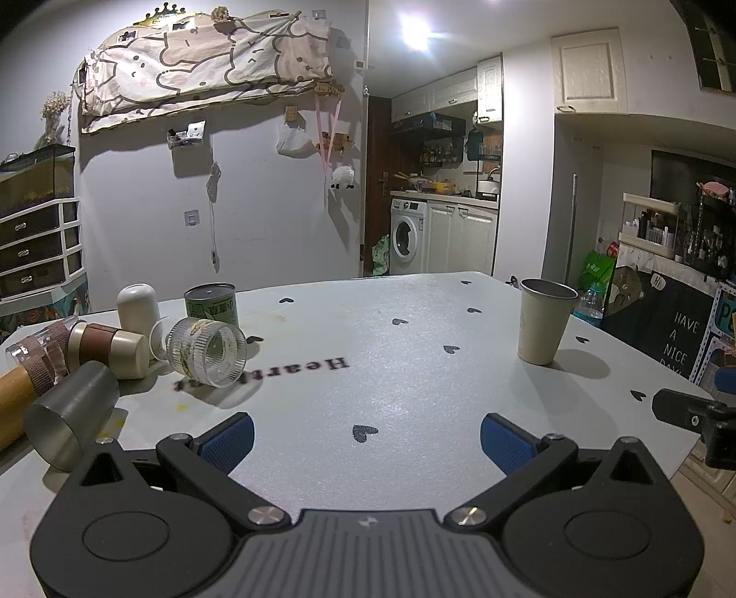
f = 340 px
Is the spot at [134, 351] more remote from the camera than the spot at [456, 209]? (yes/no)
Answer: No
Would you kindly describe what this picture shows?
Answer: A black gripper with blue pads reaches over a white table decorated with dark hearts, with cups and containers on it and a kitchen area in the background.
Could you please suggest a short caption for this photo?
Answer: Gripper facing a cluttered white table
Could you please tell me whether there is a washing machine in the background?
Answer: Yes, there is a white front-loading washing machine in the kitchen area.
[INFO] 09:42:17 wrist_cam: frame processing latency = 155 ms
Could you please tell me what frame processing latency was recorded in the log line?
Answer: The recorded frame processing latency was 155 ms.
